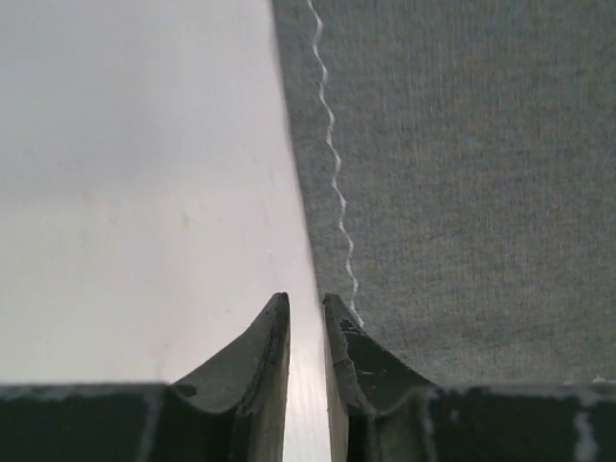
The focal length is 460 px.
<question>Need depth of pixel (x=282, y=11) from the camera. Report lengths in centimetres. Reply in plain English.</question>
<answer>Seen from the camera, pixel (x=282, y=11) lies at a depth of 22.8 centimetres.</answer>
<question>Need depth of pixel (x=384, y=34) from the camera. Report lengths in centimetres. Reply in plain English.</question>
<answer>Seen from the camera, pixel (x=384, y=34) lies at a depth of 23.8 centimetres.</answer>
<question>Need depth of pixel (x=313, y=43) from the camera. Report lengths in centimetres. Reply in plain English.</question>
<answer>Seen from the camera, pixel (x=313, y=43) lies at a depth of 23.2 centimetres.</answer>
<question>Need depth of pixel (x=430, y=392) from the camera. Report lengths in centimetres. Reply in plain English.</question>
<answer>Seen from the camera, pixel (x=430, y=392) lies at a depth of 3.3 centimetres.</answer>
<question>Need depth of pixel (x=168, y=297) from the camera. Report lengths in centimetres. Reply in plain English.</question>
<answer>Seen from the camera, pixel (x=168, y=297) lies at a depth of 23.5 centimetres.</answer>
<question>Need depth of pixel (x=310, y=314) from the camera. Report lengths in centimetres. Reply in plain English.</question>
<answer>Seen from the camera, pixel (x=310, y=314) lies at a depth of 24.9 centimetres.</answer>
